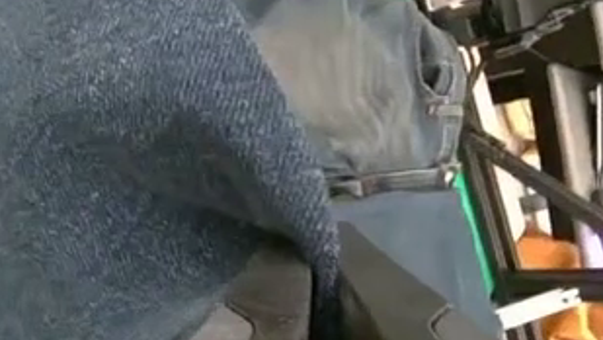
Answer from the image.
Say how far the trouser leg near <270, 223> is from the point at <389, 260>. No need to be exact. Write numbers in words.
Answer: Two centimetres.
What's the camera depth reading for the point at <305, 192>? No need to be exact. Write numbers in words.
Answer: Nine centimetres.
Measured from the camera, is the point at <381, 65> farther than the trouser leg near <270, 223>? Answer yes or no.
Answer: Yes.
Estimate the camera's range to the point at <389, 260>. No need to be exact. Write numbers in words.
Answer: Nine centimetres.
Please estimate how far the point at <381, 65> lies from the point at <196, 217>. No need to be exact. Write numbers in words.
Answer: Sixty-three centimetres.
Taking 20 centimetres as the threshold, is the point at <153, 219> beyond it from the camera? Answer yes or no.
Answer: No.
